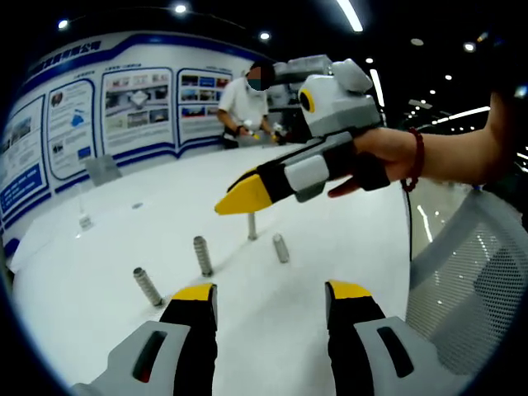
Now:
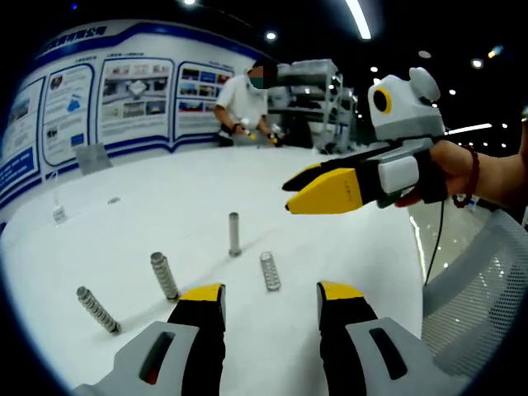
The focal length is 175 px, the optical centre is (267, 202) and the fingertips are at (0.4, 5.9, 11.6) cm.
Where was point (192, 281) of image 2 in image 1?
[219, 263]
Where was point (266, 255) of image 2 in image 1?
[278, 237]
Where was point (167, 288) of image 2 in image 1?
[204, 264]
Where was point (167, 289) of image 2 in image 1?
[204, 265]
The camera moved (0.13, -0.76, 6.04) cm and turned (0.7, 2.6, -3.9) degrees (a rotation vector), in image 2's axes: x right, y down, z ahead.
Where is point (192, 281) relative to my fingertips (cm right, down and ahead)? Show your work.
In image 1: (219, 263)
Lens distortion: too large to triangulate
Depth by eye: about 16.6 cm
Right of the camera: about -8.3 cm
Down from the camera: about 8.8 cm
Offset = (right, down, depth) - fingertips = (-8.3, 8.8, 16.6) - (0.4, 5.9, 11.6) = (-8.7, 2.9, 5.0) cm
Between the fingers? no
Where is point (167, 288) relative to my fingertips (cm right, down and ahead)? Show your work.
In image 1: (204, 264)
Lens distortion: too large to triangulate
Depth by eye: about 13.0 cm
Right of the camera: about -9.3 cm
Down from the camera: about 8.1 cm
Offset = (right, down, depth) - fingertips = (-9.3, 8.1, 13.0) - (0.4, 5.9, 11.6) = (-9.7, 2.2, 1.4) cm
Between the fingers? no
